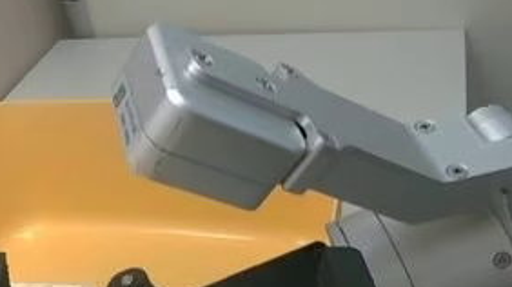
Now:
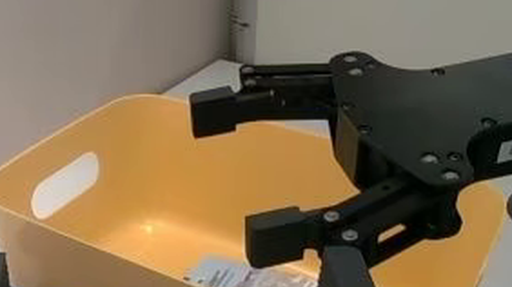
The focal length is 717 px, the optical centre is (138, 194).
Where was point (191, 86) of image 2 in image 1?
[33, 82]
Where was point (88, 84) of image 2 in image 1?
out of view
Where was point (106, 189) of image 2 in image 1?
out of view
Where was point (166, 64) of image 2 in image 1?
[5, 60]
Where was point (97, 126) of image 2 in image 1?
out of view
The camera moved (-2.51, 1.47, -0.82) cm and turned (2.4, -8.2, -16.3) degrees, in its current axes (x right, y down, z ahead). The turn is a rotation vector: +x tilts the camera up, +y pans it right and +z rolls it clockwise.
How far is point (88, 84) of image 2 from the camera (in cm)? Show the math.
In image 1: out of view, so can't triangulate
Estimated depth ~ 78.3 cm
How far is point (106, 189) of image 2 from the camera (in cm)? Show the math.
In image 1: out of view, so can't triangulate
Estimated depth ~ 59.7 cm
